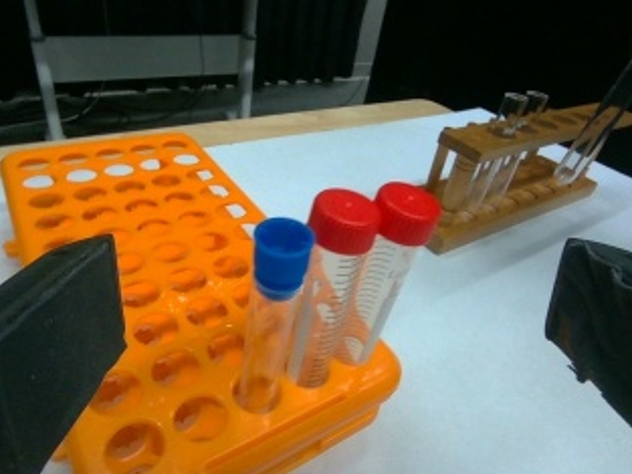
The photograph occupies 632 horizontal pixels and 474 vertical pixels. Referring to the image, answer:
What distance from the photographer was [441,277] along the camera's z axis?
0.314 metres

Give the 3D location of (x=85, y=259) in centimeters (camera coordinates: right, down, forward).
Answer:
(-4.1, 0.4, 7.5)

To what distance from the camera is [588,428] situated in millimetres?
232

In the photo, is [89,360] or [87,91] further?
[87,91]

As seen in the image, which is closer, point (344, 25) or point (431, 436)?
point (431, 436)

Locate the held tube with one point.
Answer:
(602, 115)

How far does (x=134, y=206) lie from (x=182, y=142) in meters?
0.085

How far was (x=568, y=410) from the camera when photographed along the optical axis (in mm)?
239

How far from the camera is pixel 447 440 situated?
0.212 metres

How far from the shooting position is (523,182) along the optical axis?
43.0 cm

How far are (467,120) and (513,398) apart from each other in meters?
0.453

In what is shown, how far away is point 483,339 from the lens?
0.271 m

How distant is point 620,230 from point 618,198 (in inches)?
3.04

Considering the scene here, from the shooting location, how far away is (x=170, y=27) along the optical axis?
5.917ft

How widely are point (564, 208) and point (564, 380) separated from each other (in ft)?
0.751

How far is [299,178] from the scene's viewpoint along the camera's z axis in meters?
0.396

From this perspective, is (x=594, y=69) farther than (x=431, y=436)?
Yes

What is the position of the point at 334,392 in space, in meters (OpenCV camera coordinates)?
(0.007, 0.059, 0.166)
